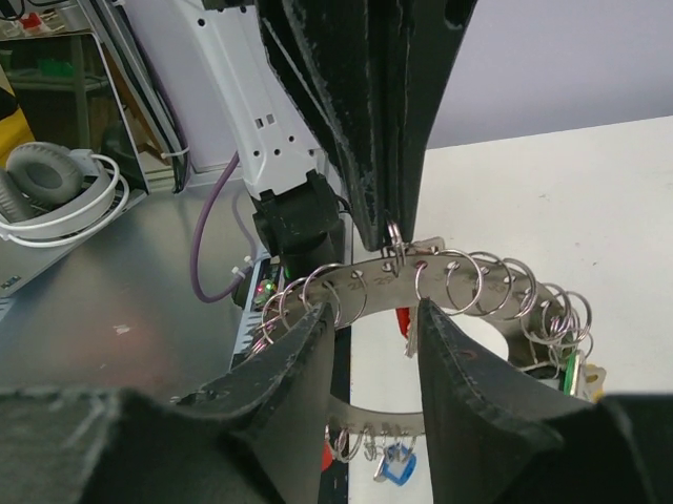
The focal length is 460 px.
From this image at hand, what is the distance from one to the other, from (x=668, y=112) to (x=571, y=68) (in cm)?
19.9

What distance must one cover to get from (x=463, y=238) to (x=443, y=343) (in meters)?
0.465

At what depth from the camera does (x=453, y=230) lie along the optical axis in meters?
0.560

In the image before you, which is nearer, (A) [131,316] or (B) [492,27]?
(A) [131,316]

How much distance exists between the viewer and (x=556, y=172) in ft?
1.989

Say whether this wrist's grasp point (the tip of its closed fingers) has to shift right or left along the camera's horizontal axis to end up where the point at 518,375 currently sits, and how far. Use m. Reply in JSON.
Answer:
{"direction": "right", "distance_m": 0.021}

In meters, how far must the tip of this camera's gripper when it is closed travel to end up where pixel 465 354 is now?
0.057

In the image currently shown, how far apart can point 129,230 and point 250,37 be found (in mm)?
435

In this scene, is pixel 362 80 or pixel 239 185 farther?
pixel 239 185

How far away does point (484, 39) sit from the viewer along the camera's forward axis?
65.8 cm

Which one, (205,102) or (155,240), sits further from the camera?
(205,102)

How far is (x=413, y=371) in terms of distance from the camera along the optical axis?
0.426 meters

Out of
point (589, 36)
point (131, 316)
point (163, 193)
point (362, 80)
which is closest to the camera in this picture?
point (362, 80)

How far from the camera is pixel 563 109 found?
28.48 inches

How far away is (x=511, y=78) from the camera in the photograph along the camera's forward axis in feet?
2.280

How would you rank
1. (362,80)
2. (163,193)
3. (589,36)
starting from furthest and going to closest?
(163,193), (589,36), (362,80)

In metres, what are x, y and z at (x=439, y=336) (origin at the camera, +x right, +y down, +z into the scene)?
(0.025, 0.020, 0.106)

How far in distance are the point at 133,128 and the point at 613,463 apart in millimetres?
810

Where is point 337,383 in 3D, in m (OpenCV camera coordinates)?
(0.001, 0.126, 0.436)

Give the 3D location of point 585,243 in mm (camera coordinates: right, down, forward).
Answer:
(288, -10, 499)

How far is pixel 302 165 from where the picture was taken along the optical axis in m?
0.440

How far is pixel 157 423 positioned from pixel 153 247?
676 mm

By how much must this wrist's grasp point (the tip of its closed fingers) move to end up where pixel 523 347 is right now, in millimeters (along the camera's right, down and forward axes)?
(56, 16, 12)

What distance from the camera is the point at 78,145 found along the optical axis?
81.1cm

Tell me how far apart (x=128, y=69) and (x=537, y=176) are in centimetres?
60.3

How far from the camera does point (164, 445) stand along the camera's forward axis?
0.132ft

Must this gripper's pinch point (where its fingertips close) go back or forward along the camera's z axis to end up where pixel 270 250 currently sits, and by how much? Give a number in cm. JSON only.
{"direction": "forward", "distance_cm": 32.6}
